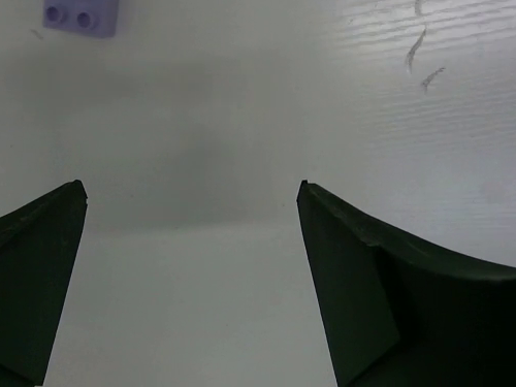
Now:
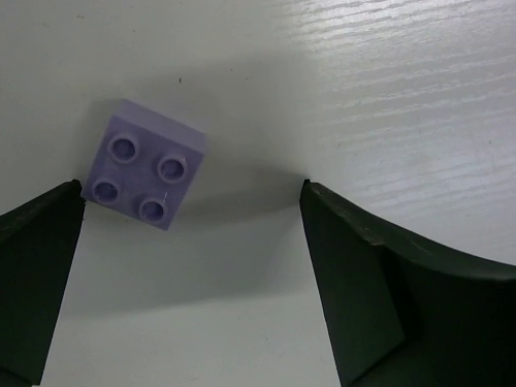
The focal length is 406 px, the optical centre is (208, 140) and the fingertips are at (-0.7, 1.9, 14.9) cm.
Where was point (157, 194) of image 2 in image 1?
[82, 7]
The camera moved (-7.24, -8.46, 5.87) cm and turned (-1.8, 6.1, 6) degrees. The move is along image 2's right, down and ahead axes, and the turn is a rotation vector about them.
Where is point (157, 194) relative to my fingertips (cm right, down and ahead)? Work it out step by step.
Same point in image 1: (82, 7)
Lens distortion: small
Corrected for the turn = (82, 7) rotated by (1.8, -6.1, -6) degrees = (16, 4)
Shift in y = 4 − 194 = -190 px
Pixels from centre = 4 − 140 = -136 px
Depth = (focal length × move down − pixels from centre × move ahead) ÷ shift = (406 × (-8.46) − (-136) × 5.87) ÷ (-190) = (-3434.76 − (-798.32)) ÷ (-190) = -2636.44 ÷ (-190) = 13.9 cm
Right of the camera = (x − centre x) × depth ÷ focal length = (157 − 208) × 13.9 ÷ 406 = -1.7 cm
Down from the camera = (y − centre y) × depth ÷ focal length = (194 − 140) × 13.9 ÷ 406 = 1.8 cm
From the fingertips = (right, down, depth) − fingertips = (-1.7, 1.8, 13.9) − (-0.7, 1.9, 14.9) = (-1.0, -0.1, -1.0) cm
Would the fingertips close on that exact spot? yes
